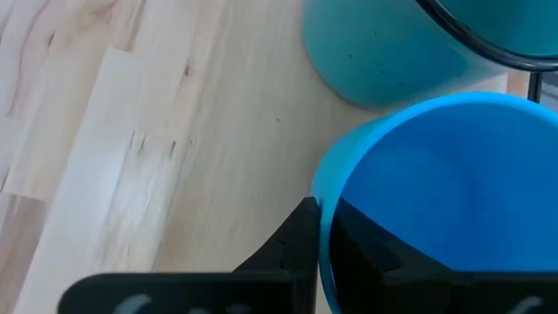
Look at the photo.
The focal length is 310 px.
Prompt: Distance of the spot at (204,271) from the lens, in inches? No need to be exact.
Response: 6

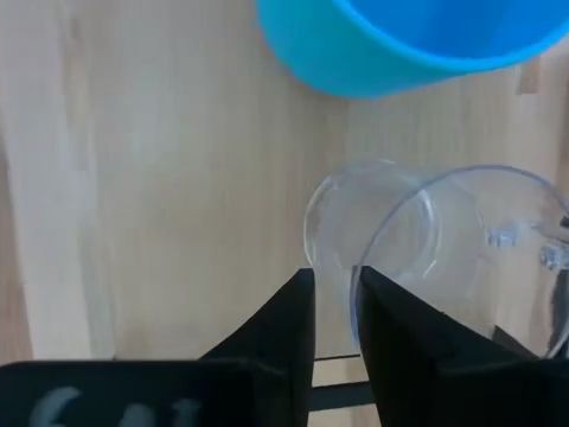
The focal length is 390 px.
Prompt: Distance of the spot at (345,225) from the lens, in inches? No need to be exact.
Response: 7

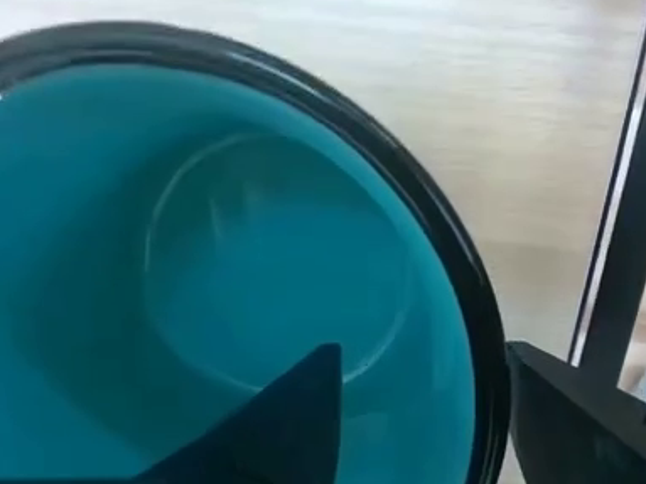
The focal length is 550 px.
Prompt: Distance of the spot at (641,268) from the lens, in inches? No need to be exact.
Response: 5

